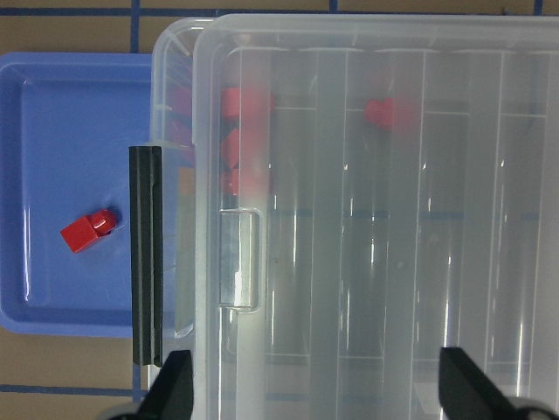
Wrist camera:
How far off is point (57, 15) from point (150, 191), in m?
0.326
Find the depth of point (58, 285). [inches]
19.7
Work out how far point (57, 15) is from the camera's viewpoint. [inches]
18.9
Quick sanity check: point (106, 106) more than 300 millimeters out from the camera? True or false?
True
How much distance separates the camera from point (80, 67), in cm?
46.5
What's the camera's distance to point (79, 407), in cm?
51.5
